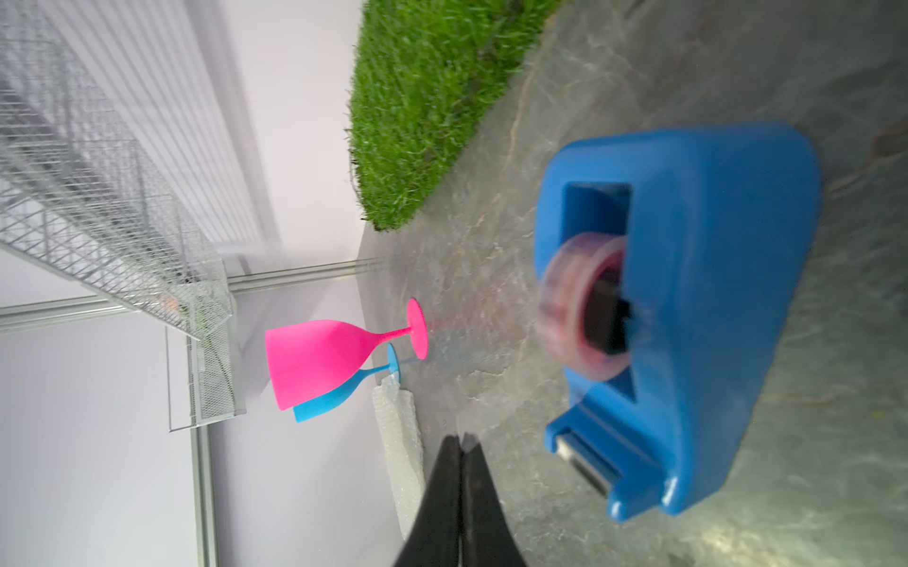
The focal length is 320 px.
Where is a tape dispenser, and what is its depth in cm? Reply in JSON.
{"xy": [687, 304], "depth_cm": 7.4}
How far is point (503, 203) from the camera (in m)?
0.208
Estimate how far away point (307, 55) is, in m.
0.337
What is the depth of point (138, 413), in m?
0.681
